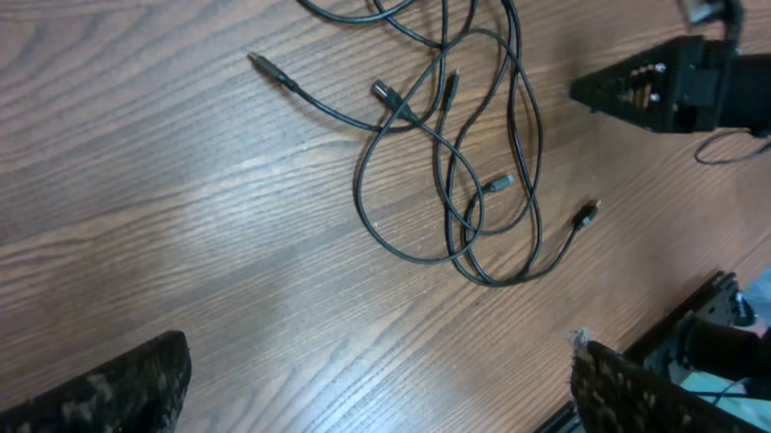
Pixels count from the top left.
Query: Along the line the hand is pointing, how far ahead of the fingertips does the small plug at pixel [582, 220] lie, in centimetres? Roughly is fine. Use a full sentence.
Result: Projected onto the approach axis, the distance from the fingertips to the small plug at pixel [582, 220] comes to 32 cm.
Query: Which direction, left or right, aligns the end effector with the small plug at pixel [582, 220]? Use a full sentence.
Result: With the gripper as reference, the small plug at pixel [582, 220] sits to the right.
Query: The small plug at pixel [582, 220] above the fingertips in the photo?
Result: Yes.
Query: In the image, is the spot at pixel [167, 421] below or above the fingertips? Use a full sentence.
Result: The spot at pixel [167, 421] appears below the fingertips in the image.
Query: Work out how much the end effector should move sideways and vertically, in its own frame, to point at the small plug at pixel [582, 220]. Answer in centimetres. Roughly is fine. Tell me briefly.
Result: Shift 22 cm right and 12 cm down.
